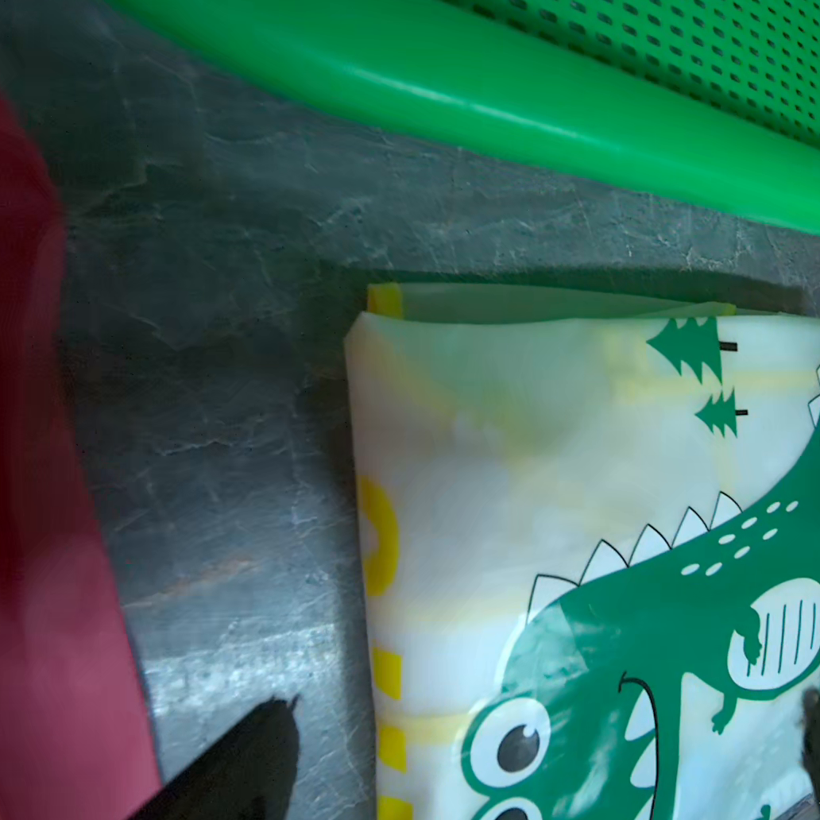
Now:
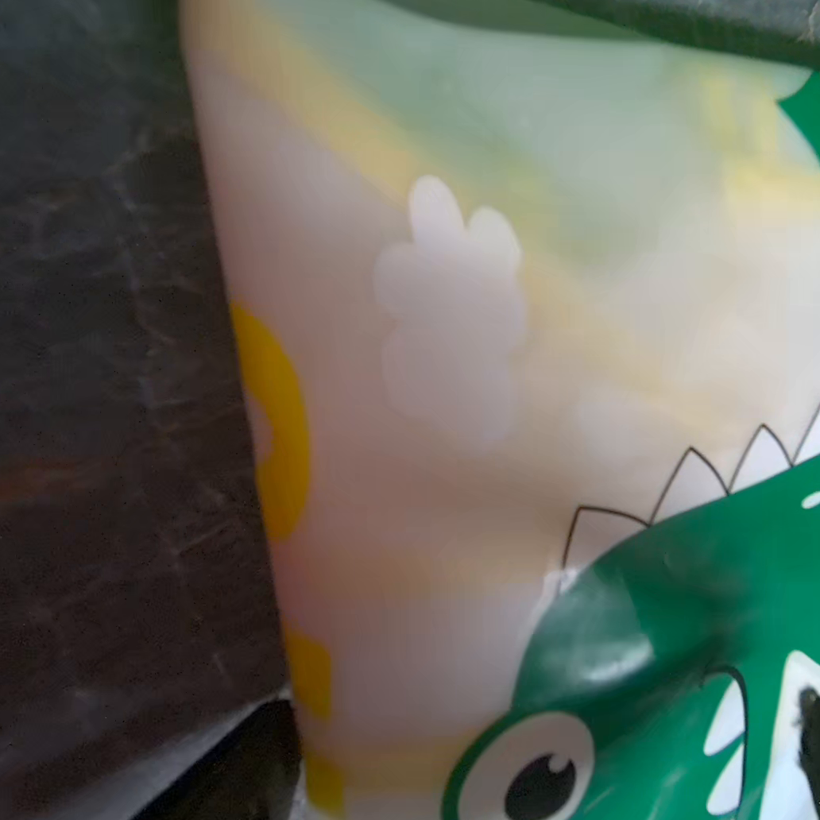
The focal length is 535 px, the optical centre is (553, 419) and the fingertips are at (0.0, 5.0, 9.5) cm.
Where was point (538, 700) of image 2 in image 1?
[515, 691]
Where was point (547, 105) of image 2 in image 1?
[518, 362]
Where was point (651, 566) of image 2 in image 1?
[581, 610]
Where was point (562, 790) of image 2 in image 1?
[531, 751]
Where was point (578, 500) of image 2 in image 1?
[537, 571]
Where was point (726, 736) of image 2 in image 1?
[641, 729]
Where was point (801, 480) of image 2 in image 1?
[679, 557]
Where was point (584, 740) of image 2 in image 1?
[544, 718]
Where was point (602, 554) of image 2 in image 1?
[551, 602]
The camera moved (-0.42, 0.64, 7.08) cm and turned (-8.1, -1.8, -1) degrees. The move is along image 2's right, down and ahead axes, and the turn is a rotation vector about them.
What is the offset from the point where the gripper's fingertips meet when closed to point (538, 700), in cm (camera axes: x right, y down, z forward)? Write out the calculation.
Match in image 1: (515, 691)
Lens distortion: small, but non-square pixels can throw off triangulation
Depth ≈ 8.4 cm
Right of the camera ≈ -0.2 cm
Down from the camera ≈ 4.2 cm
From the fingertips = (right, down, depth) − fingertips = (-0.2, 4.2, 8.4) − (0.0, 5.0, 9.5) = (-0.2, -0.8, -1.1) cm
Is that point where the fingertips would close? maybe
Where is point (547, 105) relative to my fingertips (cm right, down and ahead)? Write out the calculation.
Match in image 1: (518, 362)
Lens distortion: small
Corrected for the turn = (518, 362) rotated by (8.1, 1.8, 1) degrees = (536, 283)
Disparity in y = 283 − 105 = 178 px
Pixels from centre = 283 − 419 = -136 px
Depth = (focal length × move down − pixels from centre × move ahead) / disparity = (535 × 0.64 − (-136) × 7.08) / 178 = (342.4 − (-962.88)) / 178 = 1305.28 / 178 = 7.3 cm
Right of the camera ≈ -0.1 cm
Down from the camera ≈ -4.0 cm
From the fingertips = (right, down, depth) − fingertips = (-0.1, -4.0, 7.3) − (0.0, 5.0, 9.5) = (-0.1, -9.0, -2.2) cm
Is that point where the fingertips would close? no
